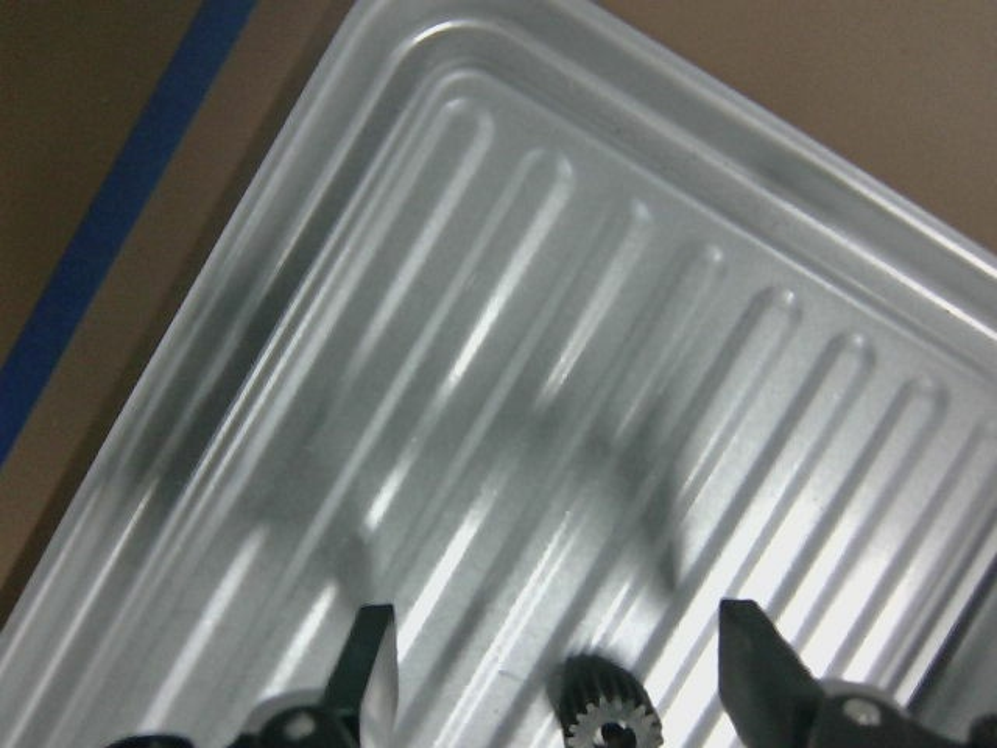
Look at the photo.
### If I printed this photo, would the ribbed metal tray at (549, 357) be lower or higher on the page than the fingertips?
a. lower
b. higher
b. higher

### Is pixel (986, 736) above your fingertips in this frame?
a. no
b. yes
a. no

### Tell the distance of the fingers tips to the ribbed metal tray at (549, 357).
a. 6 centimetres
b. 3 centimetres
a. 6 centimetres

